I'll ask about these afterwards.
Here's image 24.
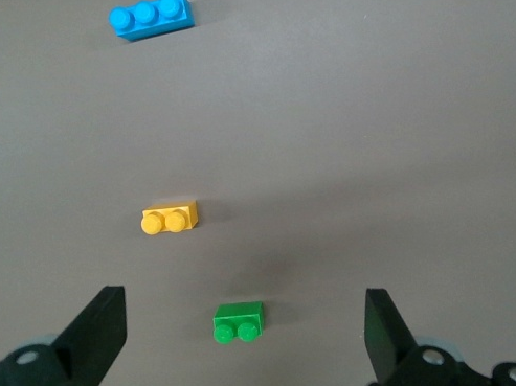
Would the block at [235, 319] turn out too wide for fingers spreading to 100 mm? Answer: No.
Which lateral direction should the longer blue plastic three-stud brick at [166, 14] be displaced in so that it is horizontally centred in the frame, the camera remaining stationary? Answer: Right.
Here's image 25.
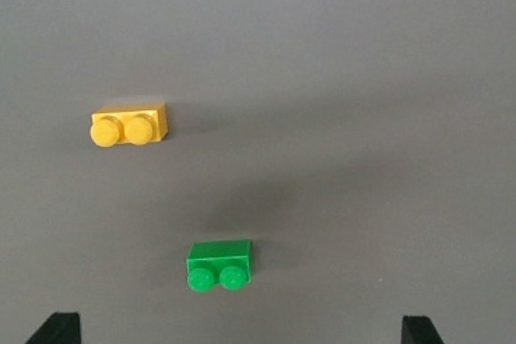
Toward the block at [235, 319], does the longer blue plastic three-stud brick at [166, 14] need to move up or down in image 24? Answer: Down.
